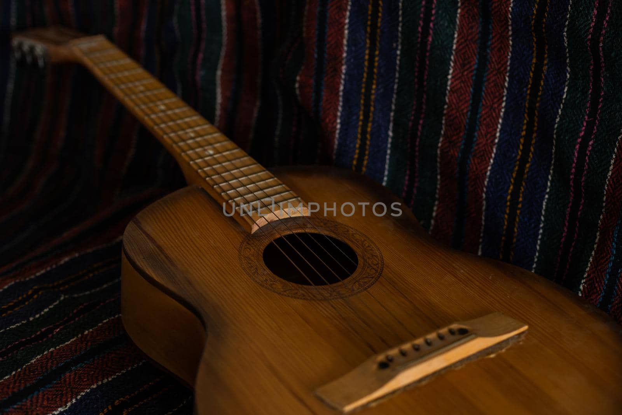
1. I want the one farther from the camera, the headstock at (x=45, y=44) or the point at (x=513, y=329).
The headstock at (x=45, y=44).
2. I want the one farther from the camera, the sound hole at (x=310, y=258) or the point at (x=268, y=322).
The sound hole at (x=310, y=258).
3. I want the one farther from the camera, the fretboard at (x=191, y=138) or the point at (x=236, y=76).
The point at (x=236, y=76).
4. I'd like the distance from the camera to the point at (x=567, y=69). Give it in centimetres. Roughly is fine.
About 95 centimetres.
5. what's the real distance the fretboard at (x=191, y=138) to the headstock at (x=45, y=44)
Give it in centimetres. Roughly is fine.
About 29 centimetres.
